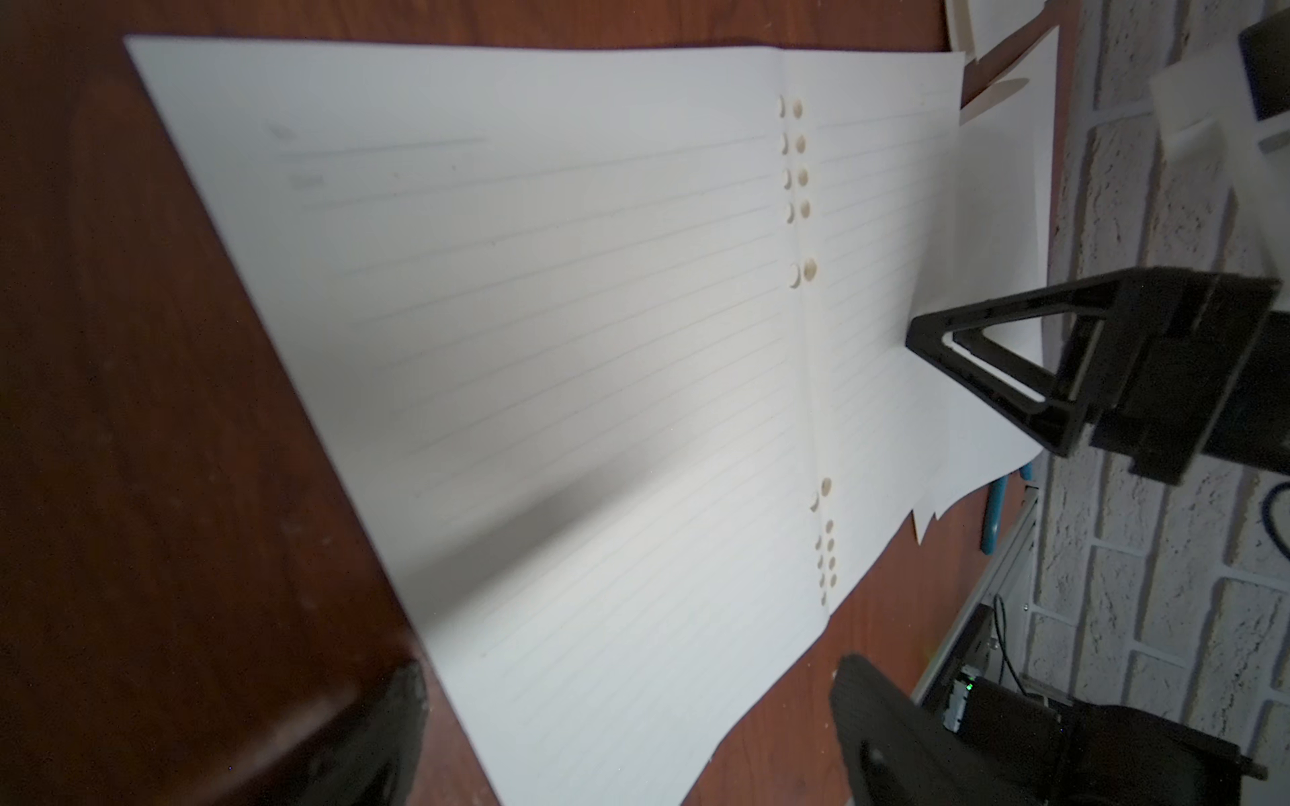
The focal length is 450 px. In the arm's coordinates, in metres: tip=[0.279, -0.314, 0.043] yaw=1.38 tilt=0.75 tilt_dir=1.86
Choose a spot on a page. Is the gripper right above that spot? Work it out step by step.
Page: at (508, 236)
Going straight down, the gripper lands at: (566, 604)
Error right in the image ≈ -0.012 m
Error up in the image ≈ 0.083 m
Image right, in the arm's axes = (cos(yaw), sin(yaw)) = (cos(1.38), sin(1.38)) = (0.190, 0.982)
Image up, in the arm's axes = (-sin(yaw), cos(yaw)) = (-0.982, 0.190)
Move = error right × image right + error up × image up = -0.012 × (0.190, 0.982) + 0.083 × (-0.982, 0.190) = (-0.084, 0.004) m
Target = tip + move = (0.279, -0.314) + (-0.084, 0.004) = (0.195, -0.310) m
Distance to move = √((-0.084)² + 0.004²) = 0.084 m
Lined up (within 0.02 m)? 0.084 ≥ 0.02, so no
